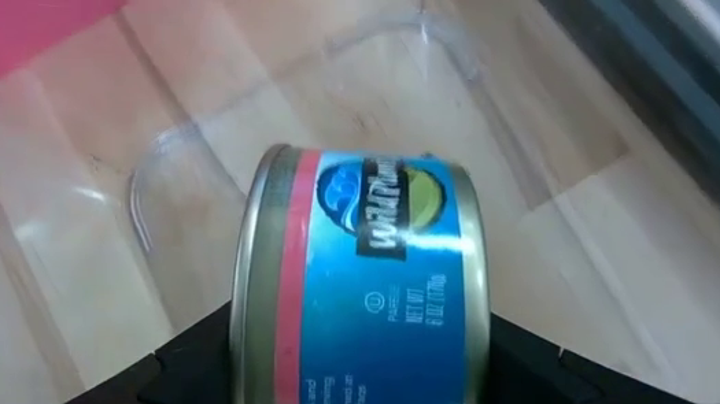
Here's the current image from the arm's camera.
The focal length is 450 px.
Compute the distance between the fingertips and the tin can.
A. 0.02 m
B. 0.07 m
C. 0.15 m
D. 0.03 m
D. 0.03 m
